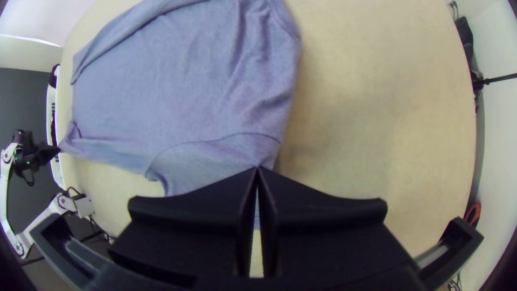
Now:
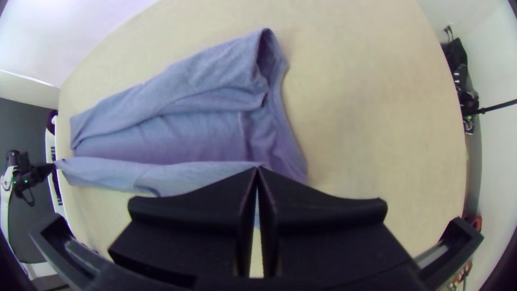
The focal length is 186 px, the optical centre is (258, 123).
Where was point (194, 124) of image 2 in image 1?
[193, 12]
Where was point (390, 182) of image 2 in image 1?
[392, 66]
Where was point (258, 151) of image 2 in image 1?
[251, 24]
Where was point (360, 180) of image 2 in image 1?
[358, 55]
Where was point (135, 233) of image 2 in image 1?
on the gripper
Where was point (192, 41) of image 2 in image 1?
out of view
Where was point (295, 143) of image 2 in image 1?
[288, 15]
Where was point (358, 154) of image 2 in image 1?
[352, 30]
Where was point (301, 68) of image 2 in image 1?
out of view
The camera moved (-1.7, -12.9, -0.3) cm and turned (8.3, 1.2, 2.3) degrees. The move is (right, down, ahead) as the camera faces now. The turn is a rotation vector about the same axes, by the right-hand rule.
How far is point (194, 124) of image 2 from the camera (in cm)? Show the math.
Same point in image 1: (193, 12)
Lens distortion: too large to triangulate
Estimated depth ≈ 25.5 cm
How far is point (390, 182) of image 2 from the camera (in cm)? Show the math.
Same point in image 1: (392, 66)
Lens distortion: too large to triangulate
Estimated depth ≈ 19.2 cm
